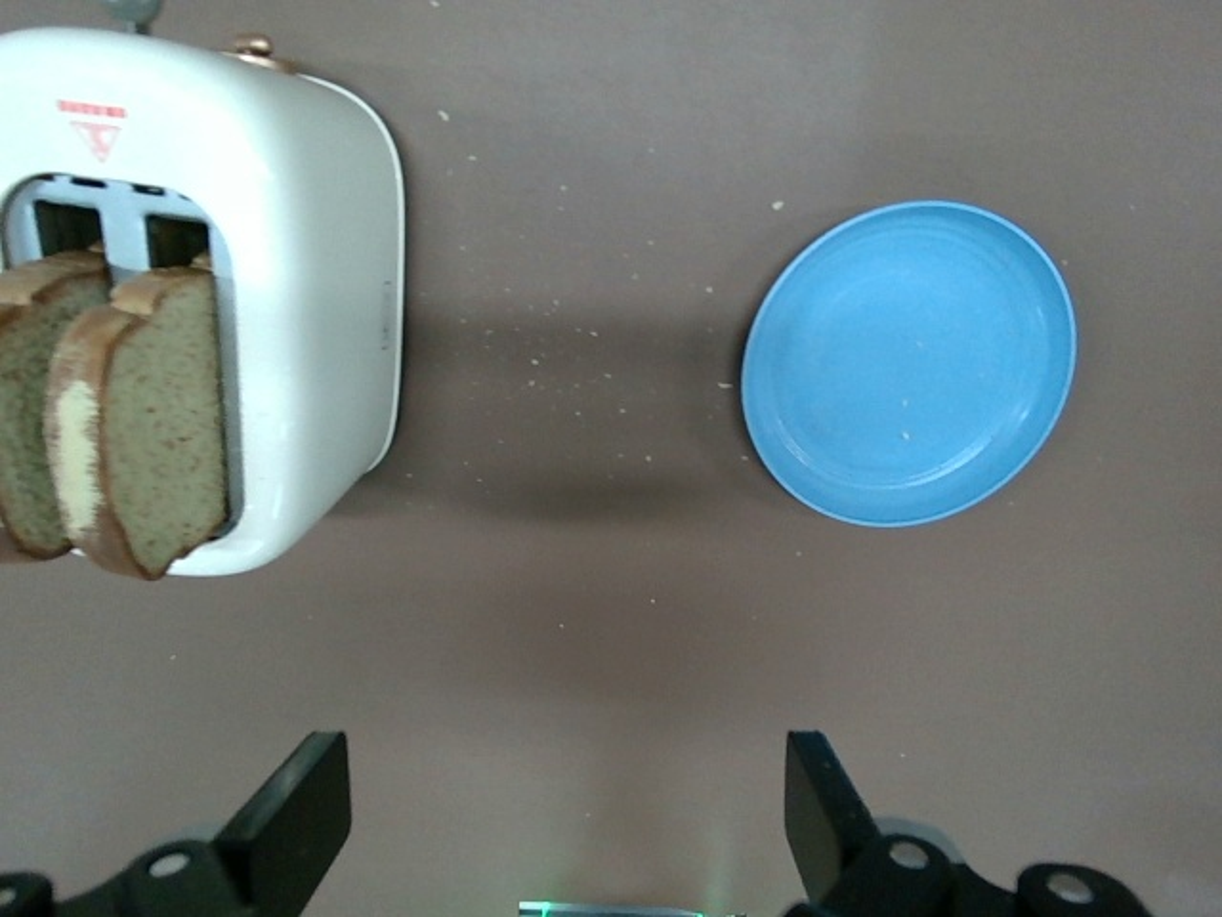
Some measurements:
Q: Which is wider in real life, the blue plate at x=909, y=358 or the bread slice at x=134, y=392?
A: The blue plate
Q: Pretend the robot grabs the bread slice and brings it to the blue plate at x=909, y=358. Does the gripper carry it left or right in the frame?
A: Right
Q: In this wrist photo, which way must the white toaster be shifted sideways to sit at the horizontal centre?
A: Right
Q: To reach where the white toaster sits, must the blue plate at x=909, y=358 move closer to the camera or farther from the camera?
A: Closer
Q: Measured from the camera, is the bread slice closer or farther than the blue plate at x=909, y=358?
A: Closer
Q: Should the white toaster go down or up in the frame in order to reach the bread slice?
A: Down
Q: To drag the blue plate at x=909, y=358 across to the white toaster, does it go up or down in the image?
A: Up
